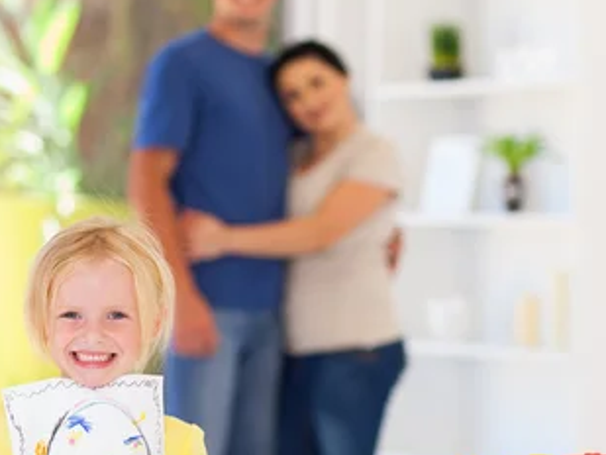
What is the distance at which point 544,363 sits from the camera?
17.2 feet

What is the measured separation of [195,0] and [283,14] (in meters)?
0.30

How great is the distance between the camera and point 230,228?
4142mm

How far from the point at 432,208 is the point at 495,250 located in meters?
0.22

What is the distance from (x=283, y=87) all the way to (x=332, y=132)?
0.47 feet

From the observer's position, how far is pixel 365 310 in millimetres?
4220

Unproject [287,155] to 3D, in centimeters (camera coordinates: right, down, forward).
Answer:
(-3, -15, 429)

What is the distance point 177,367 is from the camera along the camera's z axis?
13.7ft

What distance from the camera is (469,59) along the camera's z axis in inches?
217

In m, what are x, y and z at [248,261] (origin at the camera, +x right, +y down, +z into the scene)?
(-0.11, 0.07, 4.21)

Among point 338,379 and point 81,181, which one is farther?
point 81,181

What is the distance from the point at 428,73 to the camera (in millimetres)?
5382

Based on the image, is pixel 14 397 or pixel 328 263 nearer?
pixel 14 397

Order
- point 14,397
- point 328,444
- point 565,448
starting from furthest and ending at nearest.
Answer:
1. point 565,448
2. point 328,444
3. point 14,397

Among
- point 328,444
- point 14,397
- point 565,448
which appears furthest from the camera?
point 565,448

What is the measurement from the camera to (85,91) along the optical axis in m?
5.34

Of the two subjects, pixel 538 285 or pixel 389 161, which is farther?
pixel 538 285

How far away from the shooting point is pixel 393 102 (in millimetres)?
5391

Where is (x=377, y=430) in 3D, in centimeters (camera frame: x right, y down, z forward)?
(15, 41, 420)

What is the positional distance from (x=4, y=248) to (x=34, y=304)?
2975 mm

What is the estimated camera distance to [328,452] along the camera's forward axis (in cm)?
419

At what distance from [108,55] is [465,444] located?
54.7 inches

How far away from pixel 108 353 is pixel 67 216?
3.07 meters
